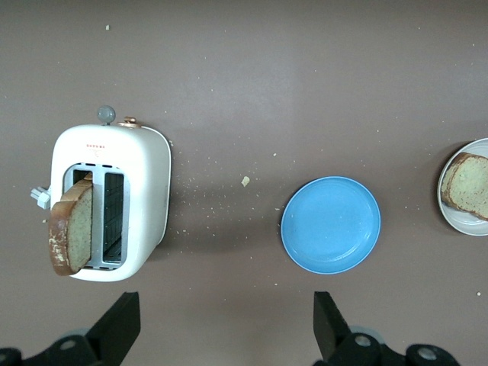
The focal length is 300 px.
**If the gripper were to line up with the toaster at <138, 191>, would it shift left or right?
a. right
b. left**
b. left

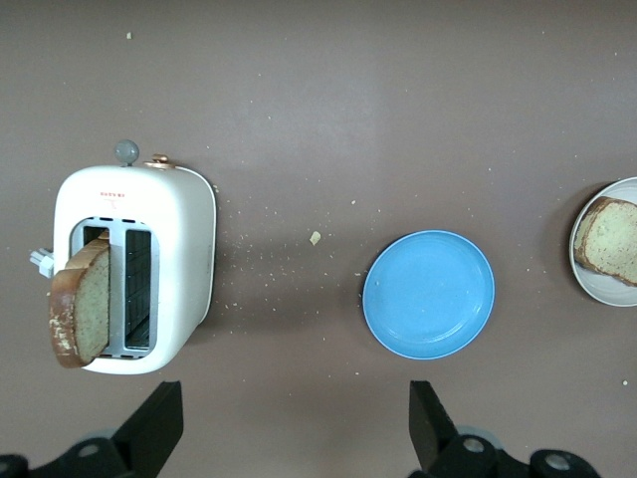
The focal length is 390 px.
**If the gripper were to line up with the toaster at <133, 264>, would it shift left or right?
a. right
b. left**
b. left

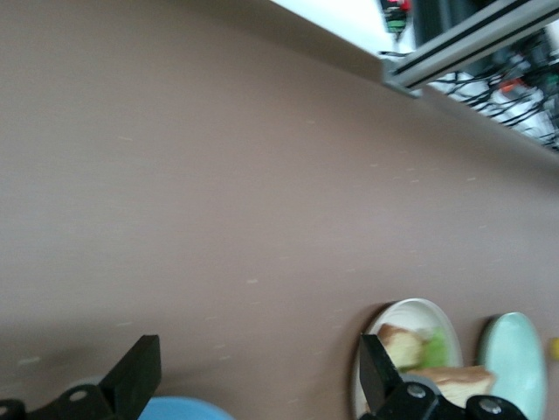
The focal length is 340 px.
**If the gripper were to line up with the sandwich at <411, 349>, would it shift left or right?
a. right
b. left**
a. right

